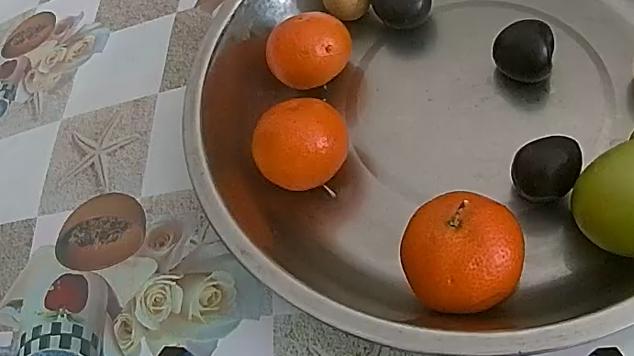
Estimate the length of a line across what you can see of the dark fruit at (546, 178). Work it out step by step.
True span ≈ 2.3 cm
Endpoints: (546, 137), (546, 202)
Span in pixels = 202 - 137 = 65 px
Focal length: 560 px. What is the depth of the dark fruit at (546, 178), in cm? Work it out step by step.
Depth = focal length × true span / span in pixels = 560 × 2.3 / 65 = 19.8 cm
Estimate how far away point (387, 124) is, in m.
0.235
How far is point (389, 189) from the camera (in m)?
0.220
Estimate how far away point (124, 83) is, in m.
0.282
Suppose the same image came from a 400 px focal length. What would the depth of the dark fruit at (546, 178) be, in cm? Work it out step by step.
Depth = focal length × true span / span in pixels = 400 × 2.3 / 65 = 14.2 cm
